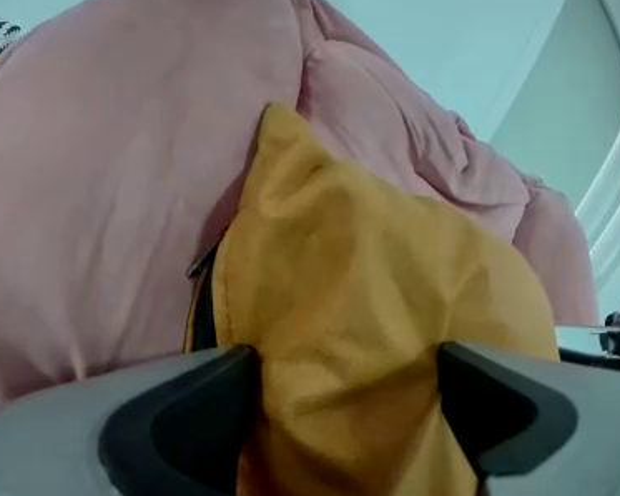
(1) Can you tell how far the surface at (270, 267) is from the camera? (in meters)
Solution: 0.099 m
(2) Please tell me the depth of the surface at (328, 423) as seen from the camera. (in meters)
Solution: 0.083 m
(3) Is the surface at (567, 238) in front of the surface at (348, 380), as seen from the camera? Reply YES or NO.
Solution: NO
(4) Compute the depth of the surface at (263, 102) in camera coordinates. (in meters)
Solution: 0.123 m
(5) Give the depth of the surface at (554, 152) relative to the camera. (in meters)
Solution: 0.995 m
